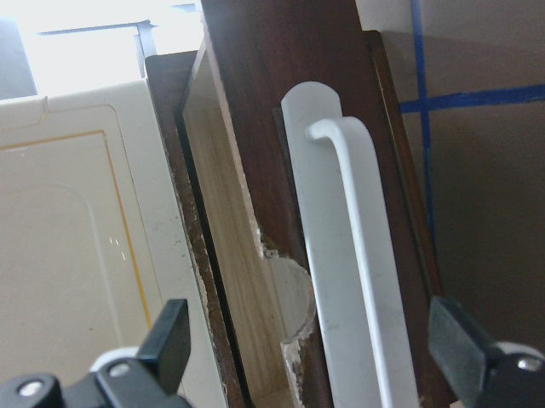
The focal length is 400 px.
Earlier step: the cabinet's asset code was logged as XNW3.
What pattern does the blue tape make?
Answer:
Crossing lines
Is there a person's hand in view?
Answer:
No, none is visible.
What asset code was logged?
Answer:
XNW3
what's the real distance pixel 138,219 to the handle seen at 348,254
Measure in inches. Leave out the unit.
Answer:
7.8
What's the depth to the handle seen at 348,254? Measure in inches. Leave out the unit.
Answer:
5.9
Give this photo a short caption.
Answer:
Gripper near a white handle on dark wood
